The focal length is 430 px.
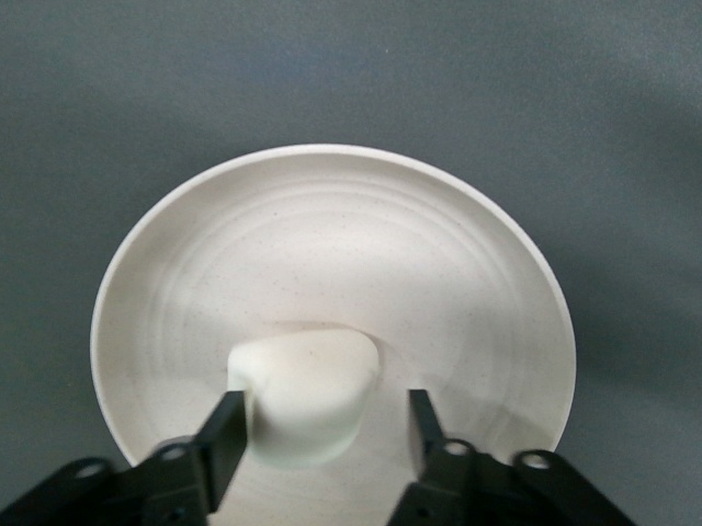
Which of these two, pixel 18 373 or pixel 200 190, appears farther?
pixel 18 373

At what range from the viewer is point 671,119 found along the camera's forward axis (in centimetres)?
16.5

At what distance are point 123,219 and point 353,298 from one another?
0.109 metres

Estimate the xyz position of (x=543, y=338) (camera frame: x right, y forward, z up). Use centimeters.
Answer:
(7.9, 17.7, -3.0)

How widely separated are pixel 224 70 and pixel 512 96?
11.4 centimetres

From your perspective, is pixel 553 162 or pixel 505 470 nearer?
pixel 505 470

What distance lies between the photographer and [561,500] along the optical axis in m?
0.092

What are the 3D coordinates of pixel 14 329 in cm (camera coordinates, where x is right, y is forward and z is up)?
(-16.9, 21.0, -3.1)

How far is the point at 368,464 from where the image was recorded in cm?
22.0

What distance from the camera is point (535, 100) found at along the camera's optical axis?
165mm

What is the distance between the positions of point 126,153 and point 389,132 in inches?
4.38

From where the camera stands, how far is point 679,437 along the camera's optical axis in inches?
8.32

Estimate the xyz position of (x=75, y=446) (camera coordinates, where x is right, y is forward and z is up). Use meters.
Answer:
(-0.153, 0.231, -0.098)

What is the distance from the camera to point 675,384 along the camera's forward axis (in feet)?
0.663

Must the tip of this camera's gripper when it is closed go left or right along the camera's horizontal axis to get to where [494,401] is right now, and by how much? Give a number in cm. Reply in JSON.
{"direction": "right", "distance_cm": 7.6}

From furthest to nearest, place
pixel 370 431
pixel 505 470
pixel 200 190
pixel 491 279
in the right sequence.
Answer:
pixel 370 431 > pixel 491 279 > pixel 200 190 > pixel 505 470

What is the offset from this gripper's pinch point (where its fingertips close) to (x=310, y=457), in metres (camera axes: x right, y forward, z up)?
(-0.007, 0.001, -0.012)

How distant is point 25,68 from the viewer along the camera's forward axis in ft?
0.554

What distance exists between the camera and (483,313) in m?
0.187

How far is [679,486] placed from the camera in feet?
0.724

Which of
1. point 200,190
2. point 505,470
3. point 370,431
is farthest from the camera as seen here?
point 370,431

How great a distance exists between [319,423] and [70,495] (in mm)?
82

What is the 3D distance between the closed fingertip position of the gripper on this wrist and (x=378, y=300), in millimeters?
58

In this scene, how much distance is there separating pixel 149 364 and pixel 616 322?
216mm

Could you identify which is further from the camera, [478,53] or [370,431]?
[370,431]

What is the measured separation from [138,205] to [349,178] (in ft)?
0.312

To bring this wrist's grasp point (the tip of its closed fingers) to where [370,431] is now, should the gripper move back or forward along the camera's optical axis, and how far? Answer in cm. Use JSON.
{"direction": "forward", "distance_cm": 4.9}
